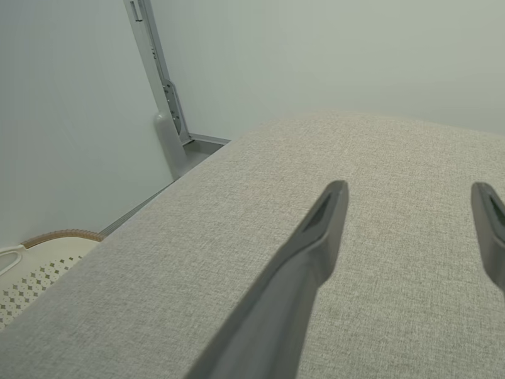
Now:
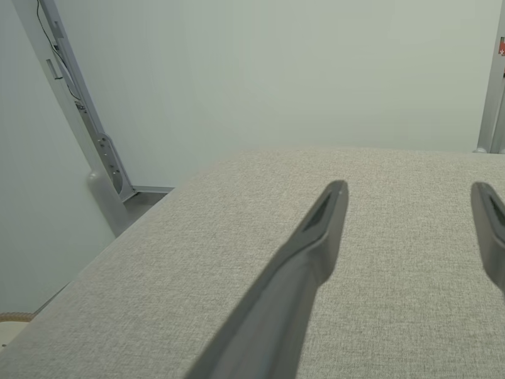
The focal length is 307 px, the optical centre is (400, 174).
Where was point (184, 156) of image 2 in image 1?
[239, 111]
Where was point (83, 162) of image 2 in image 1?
[151, 103]
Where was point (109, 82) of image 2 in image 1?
[178, 31]
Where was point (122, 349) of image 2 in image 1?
[198, 264]
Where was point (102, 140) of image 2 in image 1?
[166, 86]
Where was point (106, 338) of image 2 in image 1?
[183, 253]
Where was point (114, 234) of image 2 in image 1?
[172, 177]
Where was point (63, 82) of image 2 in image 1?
[142, 24]
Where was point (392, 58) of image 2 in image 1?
[452, 35]
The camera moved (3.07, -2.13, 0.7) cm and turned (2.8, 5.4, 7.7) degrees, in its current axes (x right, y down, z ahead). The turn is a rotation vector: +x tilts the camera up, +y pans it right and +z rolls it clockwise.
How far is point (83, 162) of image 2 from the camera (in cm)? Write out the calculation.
Match in image 1: (151, 103)
Lens distortion: too large to triangulate
Depth ≈ 57.5 cm
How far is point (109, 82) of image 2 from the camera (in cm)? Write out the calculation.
Match in image 1: (178, 31)
Lens distortion: too large to triangulate
Depth ≈ 71.2 cm
